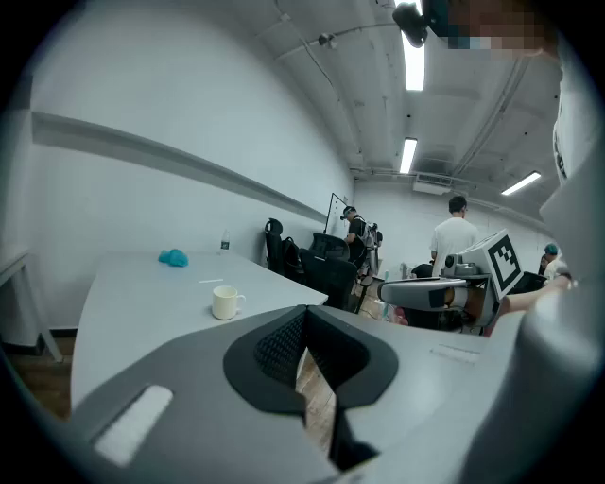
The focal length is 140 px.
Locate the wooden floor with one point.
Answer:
(318,402)

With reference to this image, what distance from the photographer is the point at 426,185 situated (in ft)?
9.657

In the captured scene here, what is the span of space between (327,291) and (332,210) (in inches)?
53.50

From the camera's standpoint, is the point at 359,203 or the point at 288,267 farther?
the point at 359,203

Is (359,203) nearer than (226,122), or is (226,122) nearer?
(226,122)

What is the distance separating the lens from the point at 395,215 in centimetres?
380.9

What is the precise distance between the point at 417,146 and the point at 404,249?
2720 millimetres

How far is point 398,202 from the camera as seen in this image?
12.412ft

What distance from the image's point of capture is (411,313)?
0.148 m

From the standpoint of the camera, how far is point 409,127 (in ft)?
6.101

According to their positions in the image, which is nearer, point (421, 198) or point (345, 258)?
point (345, 258)

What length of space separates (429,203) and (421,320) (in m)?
4.935

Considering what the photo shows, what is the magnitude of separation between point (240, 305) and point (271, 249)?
1120mm

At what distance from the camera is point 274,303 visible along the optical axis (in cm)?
58.7

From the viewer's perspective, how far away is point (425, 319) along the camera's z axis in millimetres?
144

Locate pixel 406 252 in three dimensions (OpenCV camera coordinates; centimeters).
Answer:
(298.2, 37.8, 360.0)

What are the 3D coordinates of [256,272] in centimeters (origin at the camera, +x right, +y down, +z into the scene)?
(-31.4, 22.0, 91.4)

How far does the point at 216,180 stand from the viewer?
1.138 m
